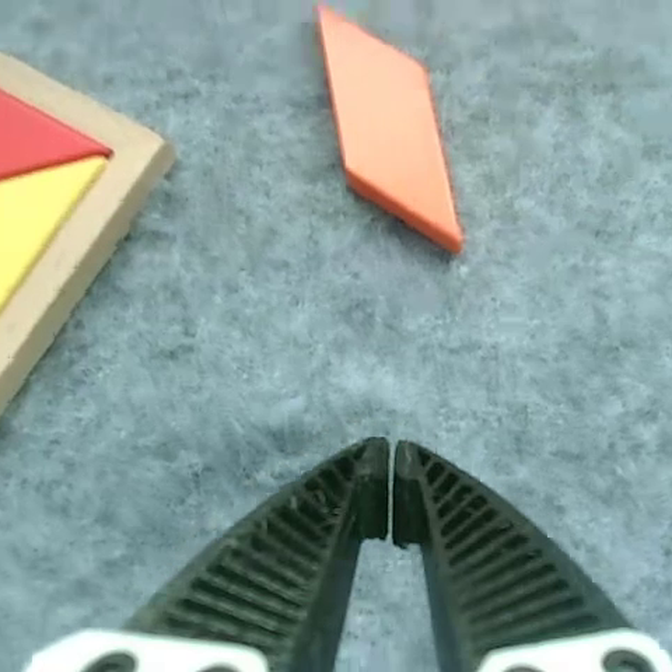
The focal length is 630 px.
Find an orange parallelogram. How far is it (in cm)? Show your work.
Pixel: (387, 129)
Endpoints: (338, 140), (436, 118)
Apparent span = √((436 - 338)² + (140 - 118)²) = 100 px
Physical span ≈ 2.6 cm
Depth = focal length · physical span / apparent span = 630 · 2.6 / 100 = 16.4 cm
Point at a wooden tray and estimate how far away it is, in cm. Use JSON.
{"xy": [88, 233], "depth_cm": 15.7}
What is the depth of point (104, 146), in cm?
16.0
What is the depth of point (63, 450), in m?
0.153
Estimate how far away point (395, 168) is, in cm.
15.8
